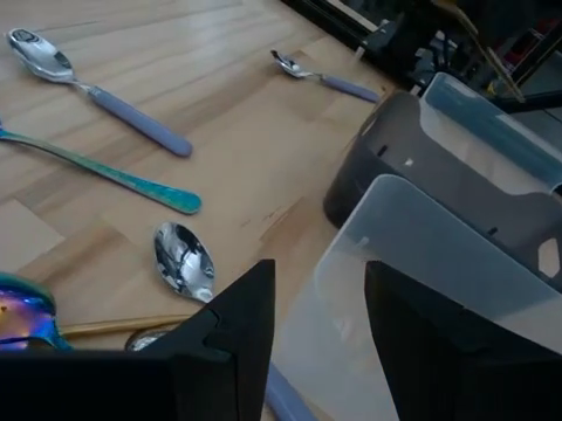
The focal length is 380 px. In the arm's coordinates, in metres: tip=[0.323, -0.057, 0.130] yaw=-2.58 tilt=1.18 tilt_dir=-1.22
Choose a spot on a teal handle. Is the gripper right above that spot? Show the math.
Teal handle: pixel (103, 170)
Going straight down, the gripper lands at: (191, 415)
Error right in the picture ≈ -0.093 m
Error up in the picture ≈ 0.147 m
Picture right, in the arm's axes = (cos(yaw), sin(yaw)) = (cos(-2.58), sin(-2.58)) = (-0.846, -0.533)
Picture up, in the arm's axes = (-sin(yaw), cos(yaw)) = (0.533, -0.846)
Move = error right × picture right + error up × picture up = -0.093 × (-0.846, -0.533) + 0.147 × (0.533, -0.846) = (0.157, -0.075) m
Target = tip + move = (0.323, -0.057) + (0.157, -0.075) = (0.480, -0.132) m
Length of the move = √(0.157² + (-0.075)²) = 0.174 m
Lined up (within 0.02 m)? 0.174 ≥ 0.02, so no
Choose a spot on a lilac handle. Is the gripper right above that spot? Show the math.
Lilac handle: pixel (143, 123)
Going straight down, the gripper lands at: (191, 415)
Error right in the picture ≈ -0.082 m
Error up in the picture ≈ 0.204 m
Picture right, in the arm's axes = (cos(yaw), sin(yaw)) = (cos(-2.58), sin(-2.58)) = (-0.846, -0.533)
Picture up, in the arm's axes = (-sin(yaw), cos(yaw)) = (0.533, -0.846)
Move = error right × picture right + error up × picture up = -0.082 × (-0.846, -0.533) + 0.204 × (0.533, -0.846) = (0.178, -0.129) m
Target = tip + move = (0.323, -0.057) + (0.178, -0.129) = (0.501, -0.186) m
Length of the move = √(0.178² + (-0.129)²) = 0.220 m
Lined up (within 0.02 m)? 0.220 ≥ 0.02, so no
